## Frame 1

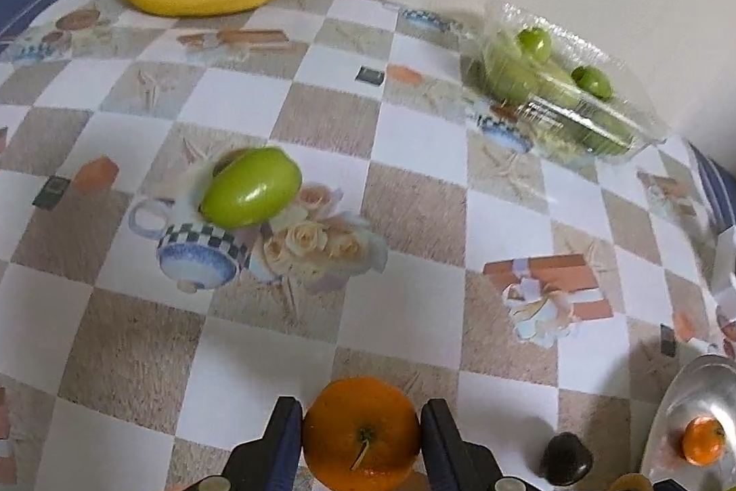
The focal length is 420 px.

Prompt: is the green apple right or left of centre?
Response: right

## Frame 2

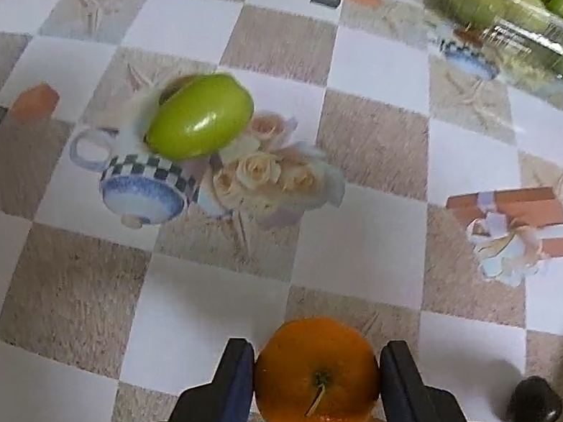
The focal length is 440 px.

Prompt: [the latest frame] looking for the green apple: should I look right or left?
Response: right

